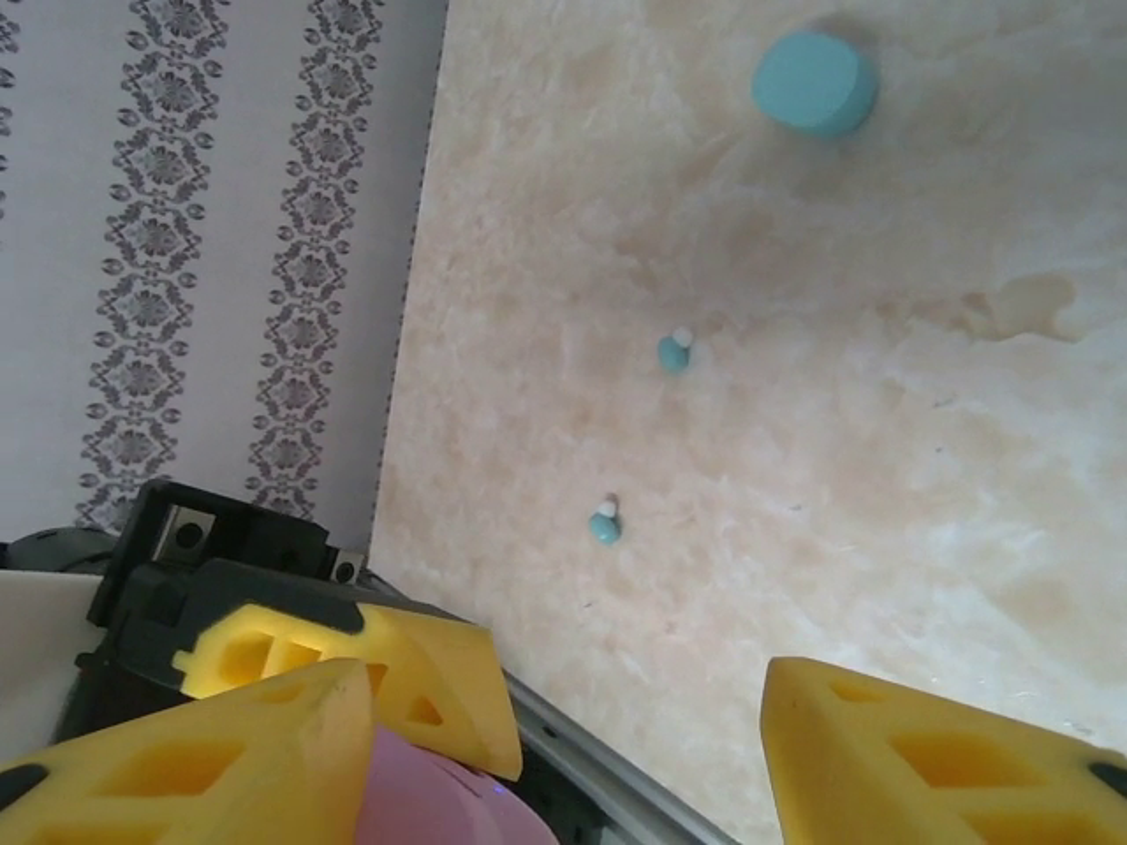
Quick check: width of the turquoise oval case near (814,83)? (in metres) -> 0.059 m
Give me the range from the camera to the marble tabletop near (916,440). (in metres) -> 0.300 m
